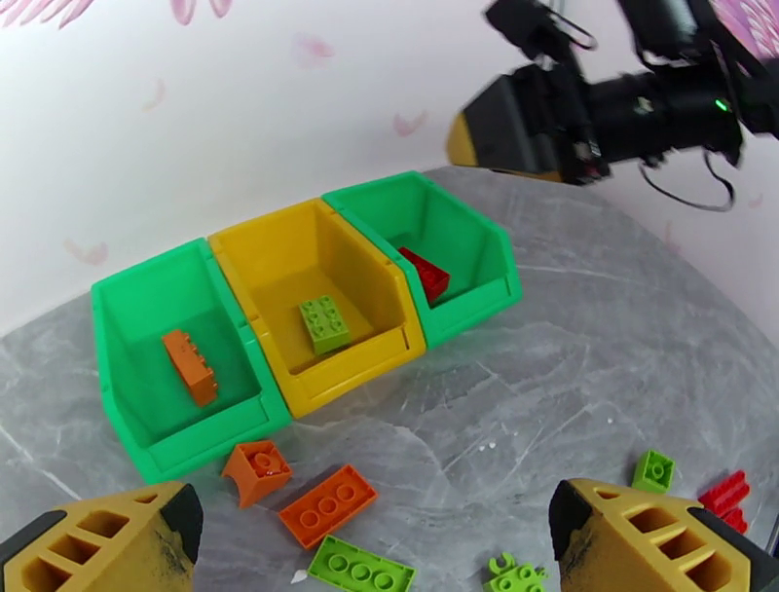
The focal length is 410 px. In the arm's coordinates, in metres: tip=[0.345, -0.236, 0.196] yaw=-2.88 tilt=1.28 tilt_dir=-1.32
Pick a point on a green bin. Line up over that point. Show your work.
Green bin: pixel (174, 290)
Where the gripper would land: (369, 584)
Offset right in the picture ≈ -0.184 m
Offset up in the picture ≈ 0.232 m
Picture right, in the arm's axes = (cos(yaw), sin(yaw)) = (cos(-2.88), sin(-2.88)) = (-0.966, -0.259)
Picture up, in the arm's axes = (-sin(yaw), cos(yaw)) = (0.259, -0.966)
Move = offset right × picture right + offset up × picture up = -0.184 × (-0.966, -0.259) + 0.232 × (0.259, -0.966) = (0.238, -0.176) m
Goal = tip + move = (0.345, -0.236) + (0.238, -0.176) = (0.583, -0.412) m
Length of the move = √(0.238² + (-0.176)²) = 0.296 m
Lined up before the move (within 0.02 m)? 0.296 ≥ 0.02, so no
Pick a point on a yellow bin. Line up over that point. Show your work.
Yellow bin: pixel (298, 253)
Where the gripper would land: (369, 584)
Offset right in the picture ≈ -0.074 m
Offset up in the picture ≈ 0.304 m
Picture right, in the arm's axes = (cos(yaw), sin(yaw)) = (cos(-2.88), sin(-2.88)) = (-0.966, -0.259)
Picture up, in the arm's axes = (-sin(yaw), cos(yaw)) = (0.259, -0.966)
Move = offset right × picture right + offset up × picture up = -0.074 × (-0.966, -0.259) + 0.304 × (0.259, -0.966) = (0.150, -0.274) m
Goal = tip + move = (0.345, -0.236) + (0.150, -0.274) = (0.495, -0.510) m
Length of the move = √(0.150² + (-0.274)²) = 0.312 m
Lined up before the move (within 0.02 m)? 0.312 ≥ 0.02, so no
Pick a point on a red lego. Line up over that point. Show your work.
Red lego: pixel (433, 278)
Where the gripper would land: (369, 584)
Offset right in the picture ≈ 0.062 m
Offset up in the picture ≈ 0.273 m
Picture right, in the arm's axes = (cos(yaw), sin(yaw)) = (cos(-2.88), sin(-2.88)) = (-0.966, -0.259)
Picture up, in the arm's axes = (-sin(yaw), cos(yaw)) = (0.259, -0.966)
Move = offset right × picture right + offset up × picture up = 0.062 × (-0.966, -0.259) + 0.273 × (0.259, -0.966) = (0.011, -0.280) m
Goal = tip + move = (0.345, -0.236) + (0.011, -0.280) = (0.356, -0.516) m
Length of the move = √(0.011² + (-0.280)²) = 0.280 m
Lined up before the move (within 0.02 m)? 0.280 ≥ 0.02, so no
